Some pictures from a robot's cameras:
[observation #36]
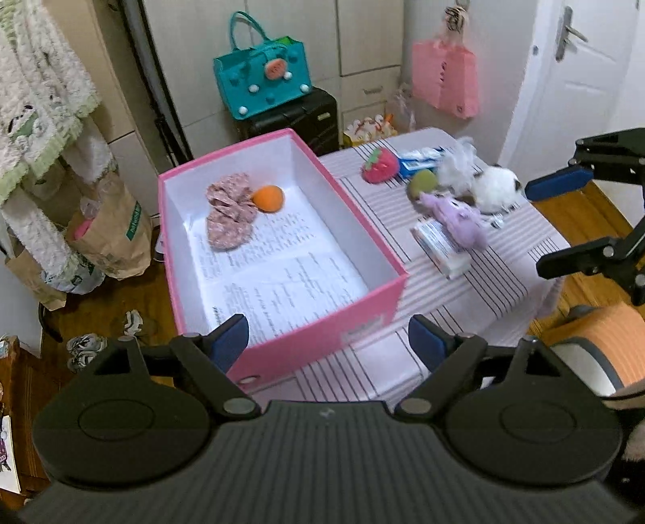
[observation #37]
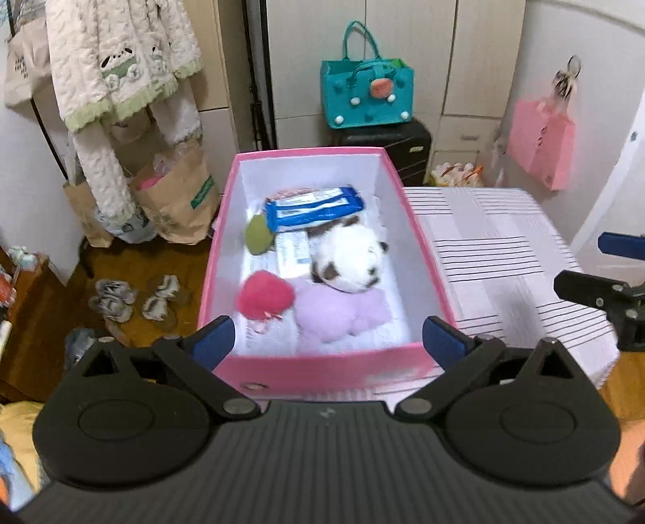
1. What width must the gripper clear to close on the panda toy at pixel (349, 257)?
0.075 meters
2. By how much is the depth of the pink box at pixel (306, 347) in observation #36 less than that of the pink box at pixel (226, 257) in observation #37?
0.044 meters
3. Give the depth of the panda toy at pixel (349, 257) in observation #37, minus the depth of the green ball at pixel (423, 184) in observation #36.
-0.149 meters
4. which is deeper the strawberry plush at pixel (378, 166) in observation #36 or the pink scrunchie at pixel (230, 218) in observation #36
the strawberry plush
